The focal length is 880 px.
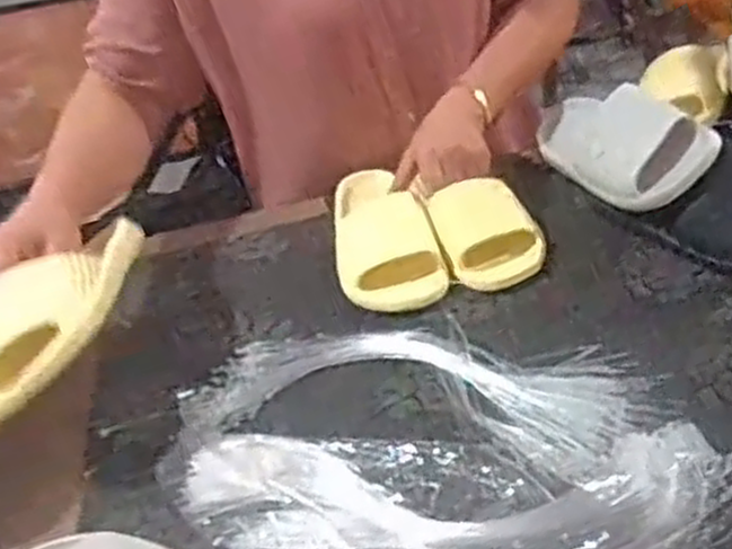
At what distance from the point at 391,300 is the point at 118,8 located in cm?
43.2

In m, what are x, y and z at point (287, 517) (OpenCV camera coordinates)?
(-0.054, 0.183, 0.678)

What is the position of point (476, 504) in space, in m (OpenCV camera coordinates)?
(0.086, 0.177, 0.664)

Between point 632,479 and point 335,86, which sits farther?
point 335,86

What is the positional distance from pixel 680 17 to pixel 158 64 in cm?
208.2

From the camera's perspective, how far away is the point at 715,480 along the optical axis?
0.600 metres

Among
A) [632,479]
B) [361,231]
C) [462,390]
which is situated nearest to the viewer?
[632,479]

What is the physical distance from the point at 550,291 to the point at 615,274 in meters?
0.067

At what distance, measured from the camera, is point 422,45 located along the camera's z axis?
1032 mm

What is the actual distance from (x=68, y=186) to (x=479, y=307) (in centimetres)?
41.2

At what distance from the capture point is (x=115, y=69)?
104.0cm

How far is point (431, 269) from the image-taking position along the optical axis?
2.929ft

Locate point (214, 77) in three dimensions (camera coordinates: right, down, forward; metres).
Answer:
(-0.151, -0.211, 1.046)

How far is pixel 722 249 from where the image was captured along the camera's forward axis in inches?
31.93

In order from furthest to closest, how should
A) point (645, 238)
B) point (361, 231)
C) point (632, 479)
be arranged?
point (361, 231), point (645, 238), point (632, 479)

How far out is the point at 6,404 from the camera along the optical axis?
748mm

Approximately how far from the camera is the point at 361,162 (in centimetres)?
107.3

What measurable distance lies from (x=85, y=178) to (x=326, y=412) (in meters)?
0.366

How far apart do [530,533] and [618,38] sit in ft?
8.070

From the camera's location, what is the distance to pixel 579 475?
652 mm

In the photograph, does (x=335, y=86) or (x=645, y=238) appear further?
(x=335, y=86)

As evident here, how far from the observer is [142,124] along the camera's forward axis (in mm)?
1057
